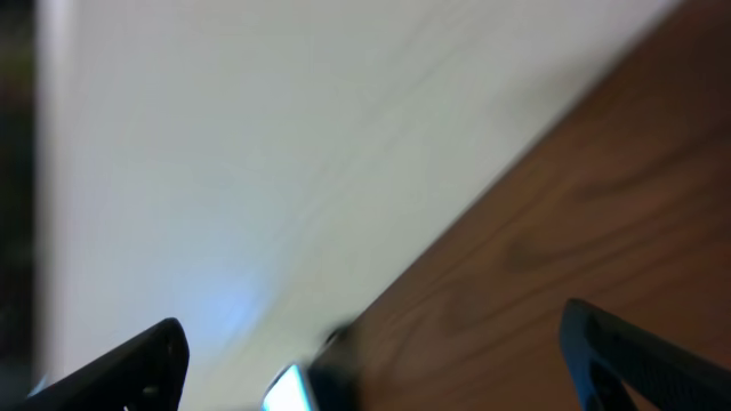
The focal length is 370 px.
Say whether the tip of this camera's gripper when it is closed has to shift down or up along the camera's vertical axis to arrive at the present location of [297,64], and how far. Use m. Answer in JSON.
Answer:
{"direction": "up", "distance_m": 0.137}

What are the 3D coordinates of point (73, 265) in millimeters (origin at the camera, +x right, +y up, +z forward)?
(-305, -65, 388)

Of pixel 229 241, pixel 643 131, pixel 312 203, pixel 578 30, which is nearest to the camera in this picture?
pixel 643 131

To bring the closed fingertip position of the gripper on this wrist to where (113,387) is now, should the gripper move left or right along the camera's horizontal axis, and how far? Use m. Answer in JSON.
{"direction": "left", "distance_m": 0.046}

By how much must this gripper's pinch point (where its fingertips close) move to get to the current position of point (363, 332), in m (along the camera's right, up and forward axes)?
(0.002, -0.132, 0.385)

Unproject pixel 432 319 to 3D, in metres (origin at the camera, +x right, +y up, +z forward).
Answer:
(0.072, -0.118, 0.379)

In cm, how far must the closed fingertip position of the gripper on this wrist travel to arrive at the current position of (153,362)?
4.8

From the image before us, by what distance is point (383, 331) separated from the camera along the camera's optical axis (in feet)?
1.463

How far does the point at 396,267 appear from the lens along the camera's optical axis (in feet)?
1.472

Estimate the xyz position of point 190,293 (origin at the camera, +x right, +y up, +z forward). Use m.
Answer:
(-0.205, -0.108, 0.440)

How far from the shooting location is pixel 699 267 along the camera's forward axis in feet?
0.671

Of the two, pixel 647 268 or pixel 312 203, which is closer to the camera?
pixel 647 268

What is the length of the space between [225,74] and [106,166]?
0.138 meters

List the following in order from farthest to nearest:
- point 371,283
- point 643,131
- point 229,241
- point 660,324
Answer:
point 371,283
point 229,241
point 643,131
point 660,324

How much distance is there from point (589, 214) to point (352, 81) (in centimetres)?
20.1

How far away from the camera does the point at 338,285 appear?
460 mm

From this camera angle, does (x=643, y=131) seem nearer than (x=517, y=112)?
Yes

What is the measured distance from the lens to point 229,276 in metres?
0.426

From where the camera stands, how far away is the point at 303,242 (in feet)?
1.312

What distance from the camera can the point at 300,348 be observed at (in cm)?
56.0

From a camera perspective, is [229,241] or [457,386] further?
[229,241]

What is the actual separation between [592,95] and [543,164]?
6.5 cm

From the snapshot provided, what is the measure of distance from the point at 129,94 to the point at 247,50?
0.096 m

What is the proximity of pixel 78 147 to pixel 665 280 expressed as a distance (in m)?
0.426

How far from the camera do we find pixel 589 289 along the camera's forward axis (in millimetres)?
252

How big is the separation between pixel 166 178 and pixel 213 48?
0.130 m

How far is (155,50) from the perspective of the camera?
0.254m
